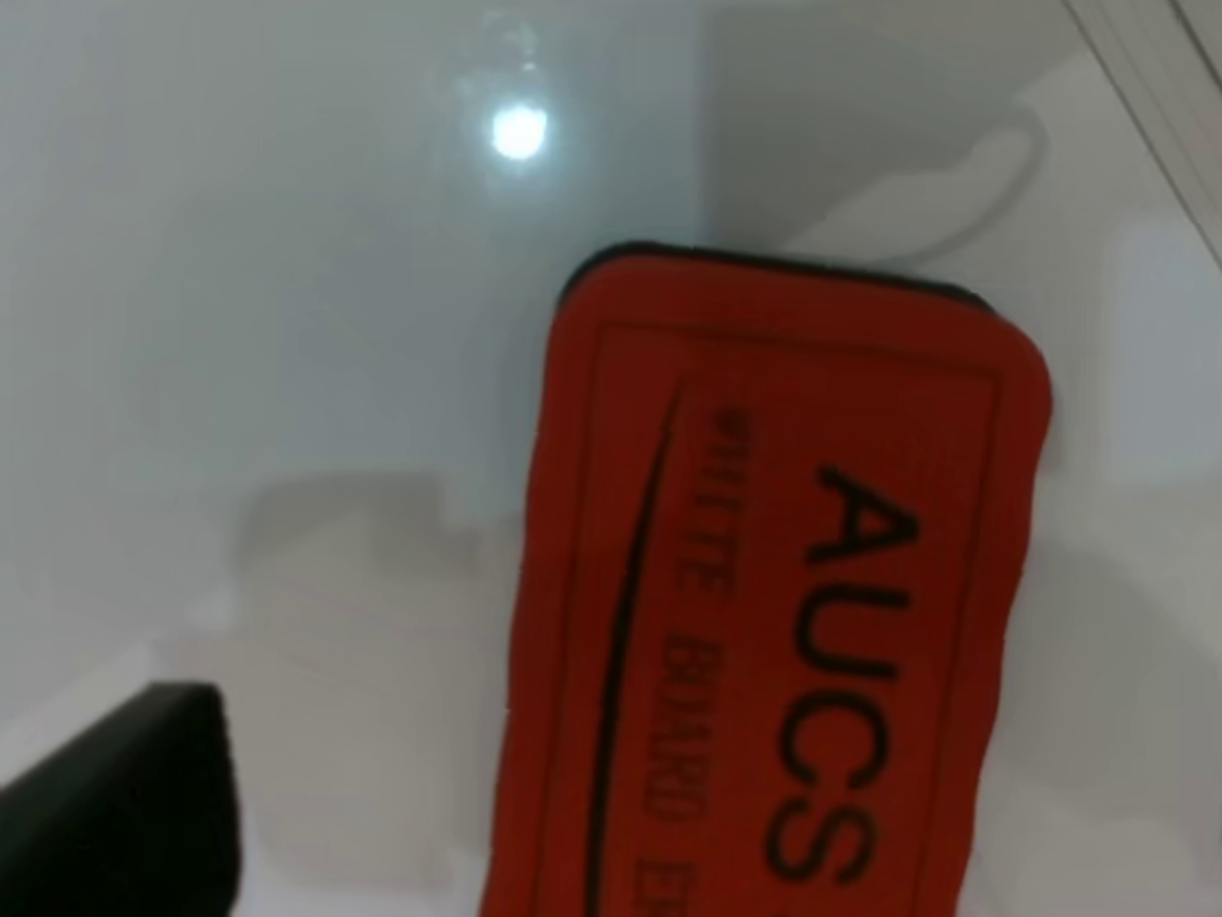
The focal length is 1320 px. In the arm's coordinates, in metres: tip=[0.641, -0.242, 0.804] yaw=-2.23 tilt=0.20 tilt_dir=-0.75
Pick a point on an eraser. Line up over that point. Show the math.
Eraser: pixel (759, 614)
Spot straight below the gripper: (703, 586)
Error right in the image ≈ 0.007 m
Error up in the image ≈ -0.003 m
Image right, in the arm's axes = (cos(yaw), sin(yaw)) = (cos(-2.23), sin(-2.23)) = (-0.612, -0.790)
Image up, in the arm's axes = (-sin(yaw), cos(yaw)) = (0.790, -0.612)
Move = error right × image right + error up × image up = 0.007 × (-0.612, -0.790) + (-0.003) × (0.790, -0.612) = (-0.007, -0.004) m
Goal = tip + move = (0.641, -0.242) + (-0.007, -0.004) = (0.634, -0.246) m
Length of the move = √((-0.007)² + (-0.004)²) = 0.008 m
Lined up before moving (within 0.02 m)? 0.008 < 0.02, so yes
